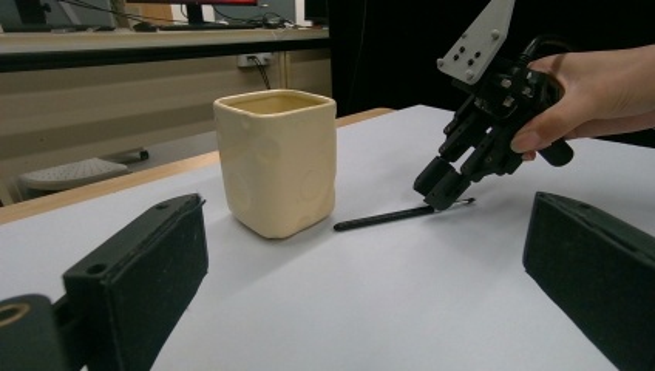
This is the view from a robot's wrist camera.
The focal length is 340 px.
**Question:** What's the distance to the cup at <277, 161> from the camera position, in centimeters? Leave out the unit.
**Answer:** 24.6

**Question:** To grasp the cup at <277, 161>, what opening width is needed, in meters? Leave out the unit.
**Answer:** 0.096

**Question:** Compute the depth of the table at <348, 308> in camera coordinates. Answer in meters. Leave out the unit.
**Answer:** 0.220

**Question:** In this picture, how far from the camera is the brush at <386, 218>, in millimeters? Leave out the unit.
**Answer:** 311

